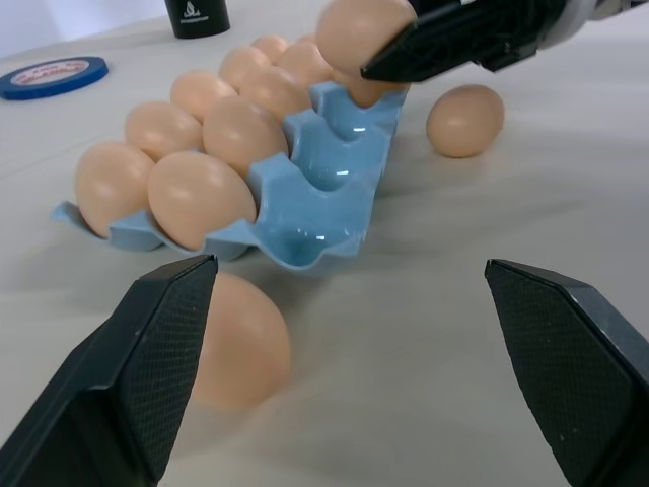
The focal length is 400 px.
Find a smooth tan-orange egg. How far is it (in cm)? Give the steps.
Location: (244, 364)
Opposite edges: (235, 411), (259, 290)
Size in pixels = √((259 - 235)² + (411 - 290)²) = 123 px
Real size ≈ 3.8 cm
Depth = focal length · real size / size in pixels = 400 · 3.8 / 123 = 12.4 cm
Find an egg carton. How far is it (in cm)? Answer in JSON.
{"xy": [314, 197], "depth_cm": 18.6}
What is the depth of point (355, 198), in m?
0.178
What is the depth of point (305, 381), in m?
0.139
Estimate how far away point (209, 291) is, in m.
0.098
